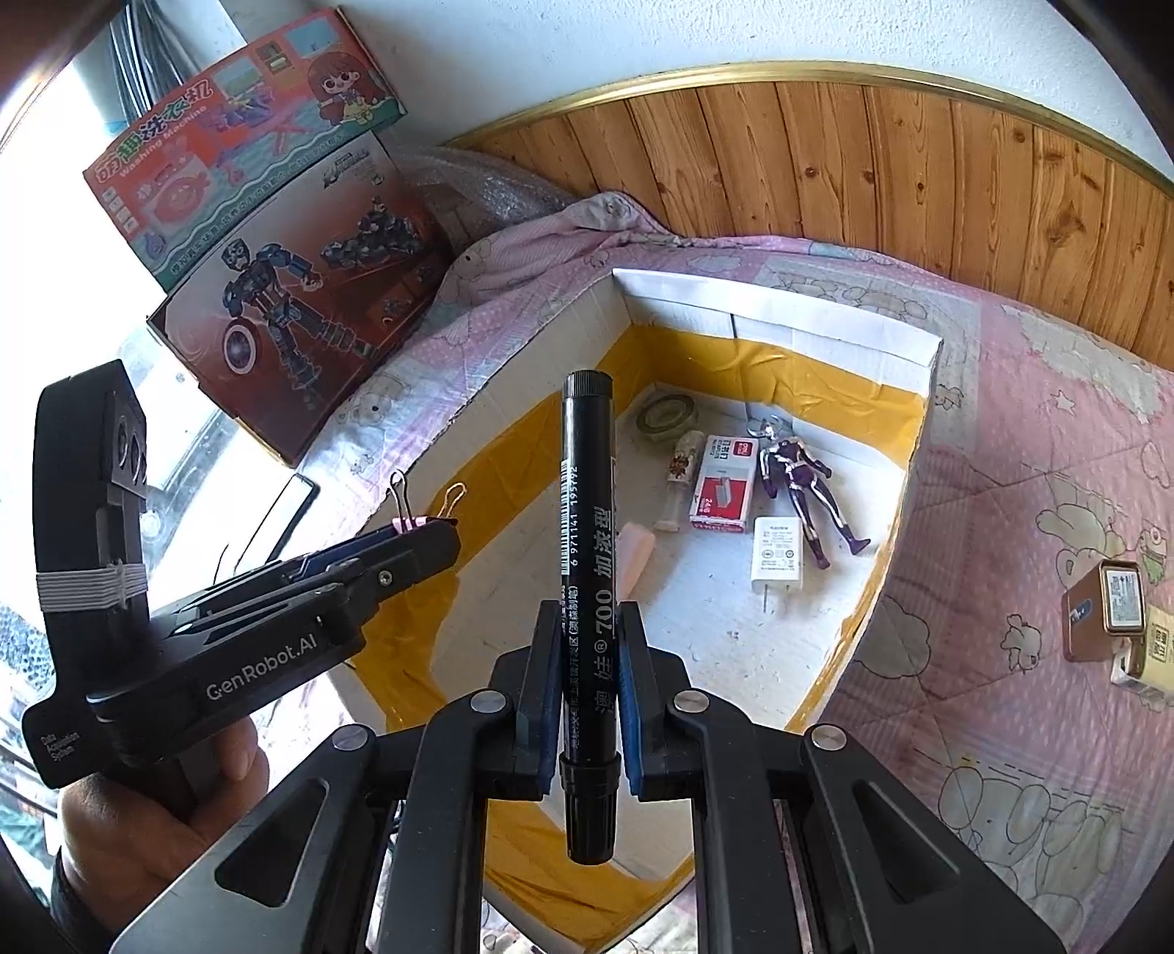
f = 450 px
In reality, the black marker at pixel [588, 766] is 1.2 cm wide.
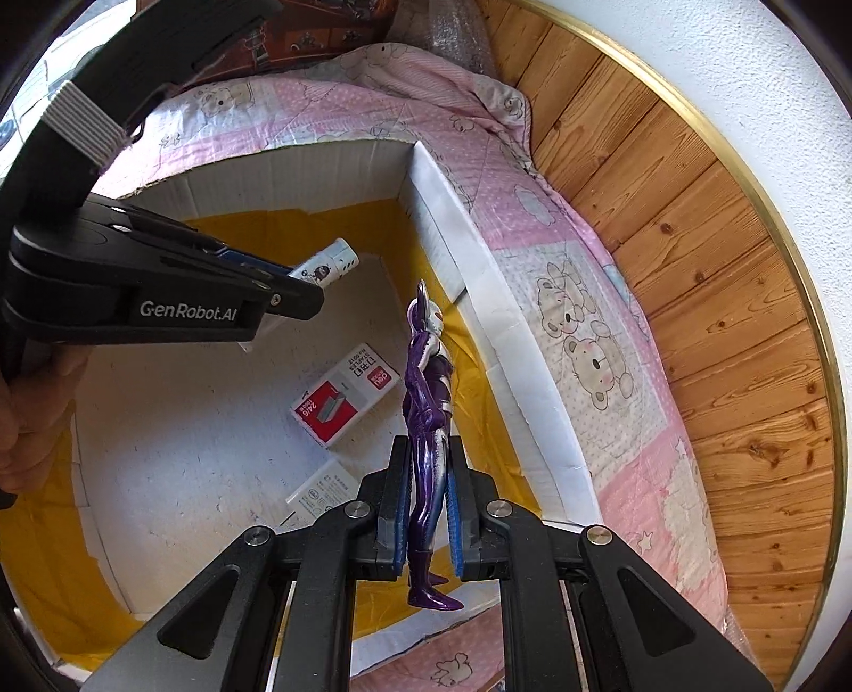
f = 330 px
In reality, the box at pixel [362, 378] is 3.6 cm wide.
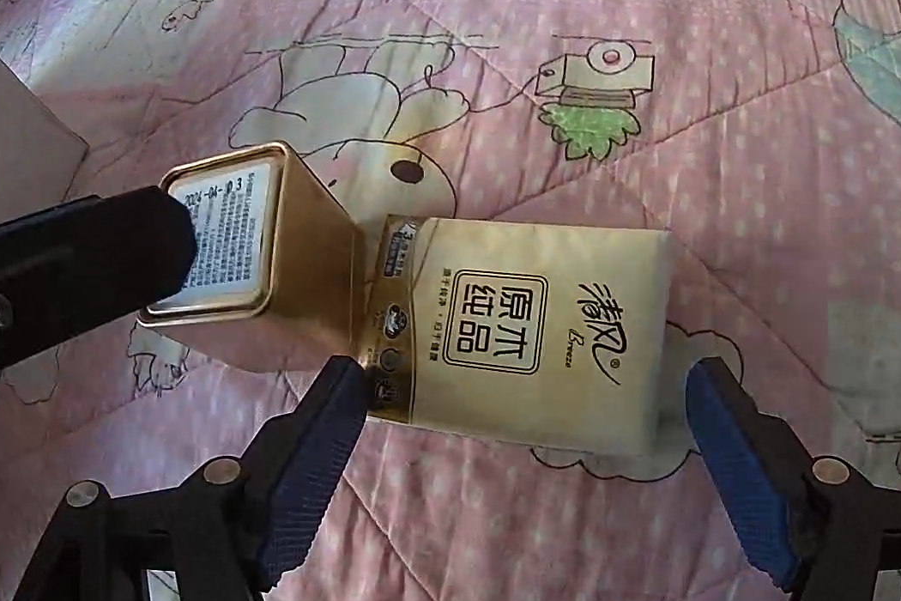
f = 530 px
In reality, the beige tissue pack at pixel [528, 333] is 7.1 cm wide.
